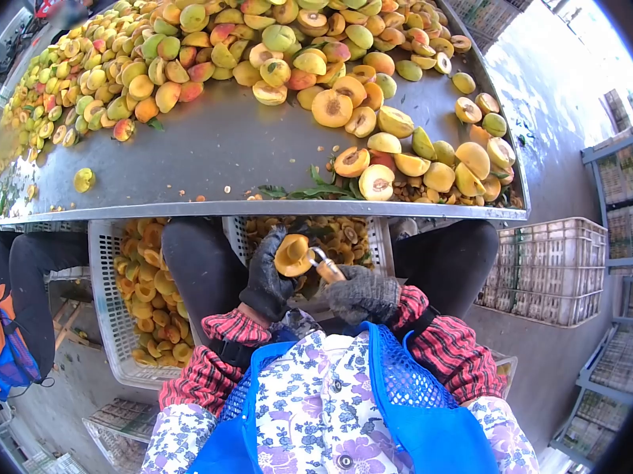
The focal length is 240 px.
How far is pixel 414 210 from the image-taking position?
1.174 feet

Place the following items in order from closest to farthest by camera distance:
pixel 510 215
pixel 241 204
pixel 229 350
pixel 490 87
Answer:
pixel 229 350 → pixel 241 204 → pixel 510 215 → pixel 490 87

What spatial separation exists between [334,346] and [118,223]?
2.536 ft

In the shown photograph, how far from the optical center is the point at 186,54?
34.6 centimetres

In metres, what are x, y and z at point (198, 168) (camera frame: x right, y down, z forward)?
(-0.215, -0.125, 0.398)

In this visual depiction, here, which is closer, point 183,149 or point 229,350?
point 229,350

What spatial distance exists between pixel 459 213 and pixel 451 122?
0.241 metres

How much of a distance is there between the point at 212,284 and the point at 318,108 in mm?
350

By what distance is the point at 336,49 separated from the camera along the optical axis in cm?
37.8

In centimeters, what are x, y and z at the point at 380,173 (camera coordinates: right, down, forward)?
(10.0, -9.9, 36.5)

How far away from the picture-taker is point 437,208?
1.184ft

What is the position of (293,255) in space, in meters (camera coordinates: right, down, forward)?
(-0.035, 0.028, 0.366)

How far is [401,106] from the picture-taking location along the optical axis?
0.436 meters

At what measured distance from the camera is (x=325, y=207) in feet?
1.159

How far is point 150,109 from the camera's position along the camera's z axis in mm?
380

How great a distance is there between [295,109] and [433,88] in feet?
1.102

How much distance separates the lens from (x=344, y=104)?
1.245 ft

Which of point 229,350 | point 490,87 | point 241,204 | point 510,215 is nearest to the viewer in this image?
point 229,350

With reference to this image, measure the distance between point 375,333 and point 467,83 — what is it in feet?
1.984

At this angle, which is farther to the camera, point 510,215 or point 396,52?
point 396,52

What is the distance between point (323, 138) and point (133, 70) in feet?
1.496

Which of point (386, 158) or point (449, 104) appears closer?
point (386, 158)

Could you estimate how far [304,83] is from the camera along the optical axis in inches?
15.46
